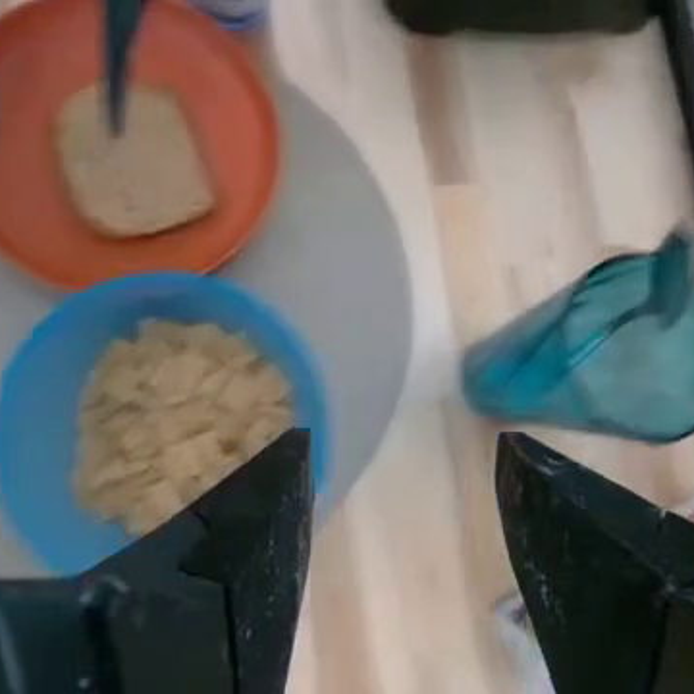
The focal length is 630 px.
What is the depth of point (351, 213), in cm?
43.3
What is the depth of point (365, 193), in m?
0.44
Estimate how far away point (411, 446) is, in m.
0.42
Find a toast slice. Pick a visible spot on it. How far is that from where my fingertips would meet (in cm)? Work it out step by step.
Where the fingertips would meet: at (412, 458), depth ≈ 10.9 cm
Toast slice: at (128, 164), depth ≈ 38.7 cm
Forward = object depth − fingertip depth = 38.7 − 10.9 = 27.8 cm
Right of the fingertips ≈ -15.0 cm
Down from the fingertips ≈ -13.5 cm
Distance = √(forward² + right² + down²) = √(27.8² + (-15.0)² + (-13.5)²) = 34.4 cm
